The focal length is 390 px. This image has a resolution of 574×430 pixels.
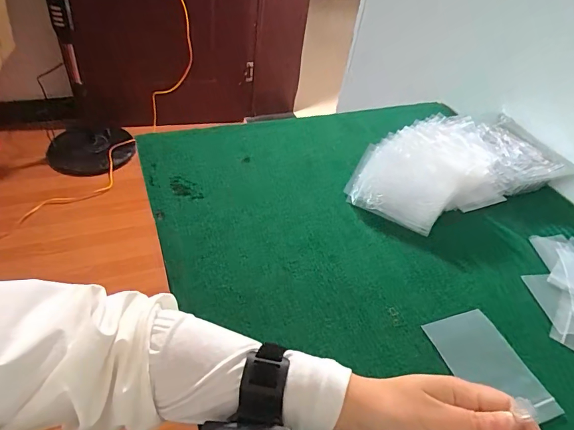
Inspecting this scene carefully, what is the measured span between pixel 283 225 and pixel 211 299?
14.2 centimetres

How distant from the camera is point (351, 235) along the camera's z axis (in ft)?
1.725

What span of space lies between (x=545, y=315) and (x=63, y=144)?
5.901ft

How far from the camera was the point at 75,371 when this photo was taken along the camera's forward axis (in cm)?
27.6

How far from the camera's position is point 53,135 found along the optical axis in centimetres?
167.8

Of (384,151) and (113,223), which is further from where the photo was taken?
(113,223)

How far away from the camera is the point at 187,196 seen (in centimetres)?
54.0

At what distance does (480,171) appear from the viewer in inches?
21.92

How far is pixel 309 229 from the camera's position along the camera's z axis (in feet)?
1.710

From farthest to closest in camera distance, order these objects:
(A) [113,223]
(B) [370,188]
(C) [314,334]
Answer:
(A) [113,223] → (B) [370,188] → (C) [314,334]

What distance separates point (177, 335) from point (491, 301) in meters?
0.364

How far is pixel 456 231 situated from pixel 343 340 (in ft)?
0.814

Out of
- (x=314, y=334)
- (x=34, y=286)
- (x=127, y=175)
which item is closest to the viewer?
(x=34, y=286)

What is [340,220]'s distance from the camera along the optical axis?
54.0 cm

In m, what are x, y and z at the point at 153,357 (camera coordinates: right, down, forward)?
(-0.111, 0.117, 0.322)

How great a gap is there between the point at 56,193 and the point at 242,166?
1.186 m

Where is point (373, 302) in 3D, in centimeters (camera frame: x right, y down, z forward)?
(9.8, 10.1, 45.6)

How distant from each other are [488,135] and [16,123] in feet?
6.644

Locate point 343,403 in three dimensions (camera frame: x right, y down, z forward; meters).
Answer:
(0.044, 0.146, 0.306)

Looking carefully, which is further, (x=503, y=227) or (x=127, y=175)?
(x=127, y=175)

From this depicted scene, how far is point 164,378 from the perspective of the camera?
319 mm

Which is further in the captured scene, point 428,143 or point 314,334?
point 428,143

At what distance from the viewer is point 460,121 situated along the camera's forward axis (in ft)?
2.095
